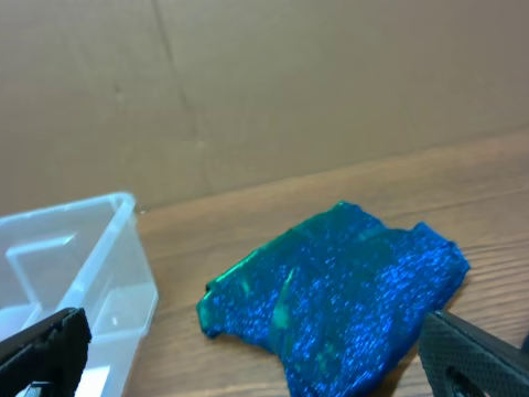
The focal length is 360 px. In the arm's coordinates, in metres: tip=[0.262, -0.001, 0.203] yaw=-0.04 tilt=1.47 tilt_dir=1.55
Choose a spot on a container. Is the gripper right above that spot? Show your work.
Container: pixel (38, 265)
Going straight down, the gripper lands: below the picture
Error right in the picture ≈ -0.310 m
Error up in the picture ≈ 0.271 m
Picture right, in the arm's axes = (cos(yaw), sin(yaw)) = (cos(-0.04), sin(-0.04)) = (0.999, -0.040)
Picture up, in the arm's axes = (-sin(yaw), cos(yaw)) = (0.040, 0.999)
Move = error right × picture right + error up × picture up = -0.310 × (0.999, -0.040) + 0.271 × (0.040, 0.999) = (-0.299, 0.283) m
Target = tip + move = (0.262, -0.001) + (-0.299, 0.283) = (-0.037, 0.282) m
Length of the move = √((-0.299)² + 0.283²) = 0.412 m
Lined up (within 0.02 m)? 0.412 ≥ 0.02, so no
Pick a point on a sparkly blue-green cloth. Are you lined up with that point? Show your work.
Sparkly blue-green cloth: pixel (345, 288)
Going straight down, the gripper lands: below the picture
Error right in the picture ≈ 0.045 m
Error up in the picture ≈ 0.173 m
Picture right, in the arm's axes = (cos(yaw), sin(yaw)) = (cos(-0.04), sin(-0.04)) = (0.999, -0.040)
Picture up, in the arm's axes = (-sin(yaw), cos(yaw)) = (0.040, 0.999)
Move = error right × picture right + error up × picture up = 0.045 × (0.999, -0.040) + 0.173 × (0.040, 0.999) = (0.052, 0.171) m
Target = tip + move = (0.262, -0.001) + (0.052, 0.171) = (0.314, 0.170) m
Length of the move = √(0.052² + 0.171²) = 0.179 m
Lined up (within 0.02 m)? 0.179 ≥ 0.02, so no
